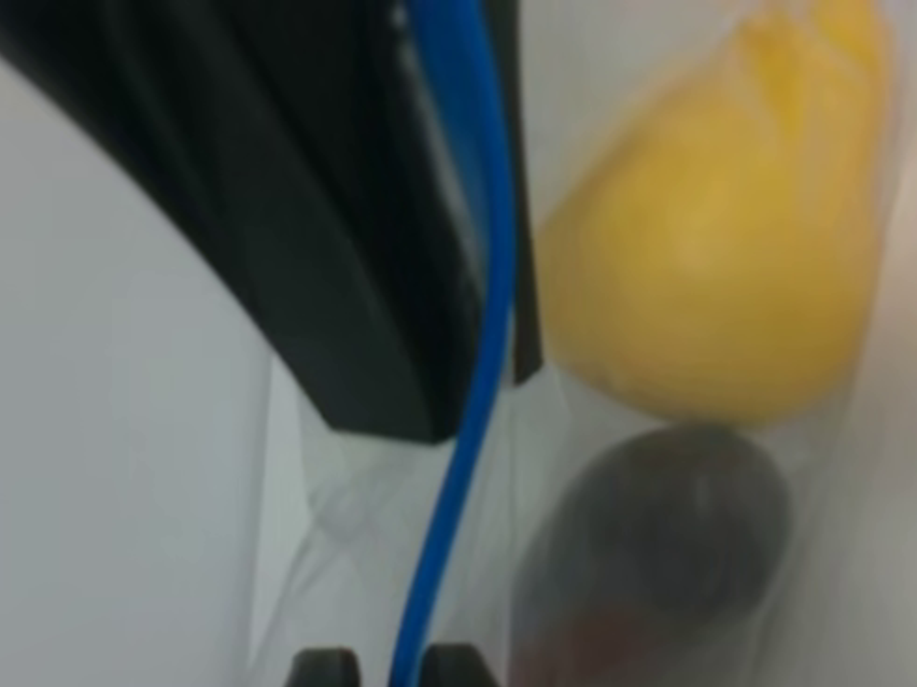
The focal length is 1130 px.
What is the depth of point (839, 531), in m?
0.258
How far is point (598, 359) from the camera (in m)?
0.231
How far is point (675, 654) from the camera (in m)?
0.291
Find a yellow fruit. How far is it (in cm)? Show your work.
Location: (727, 241)
Edges: (699, 418), (722, 43)
Span in pixels = √((722 - 699)² + (418 - 43)²) = 376 px
Actual span ≈ 7.1 cm
Distance from the camera = focal length × actual span / span in pixels = 1130 × 7.1 / 376 = 21.3 cm
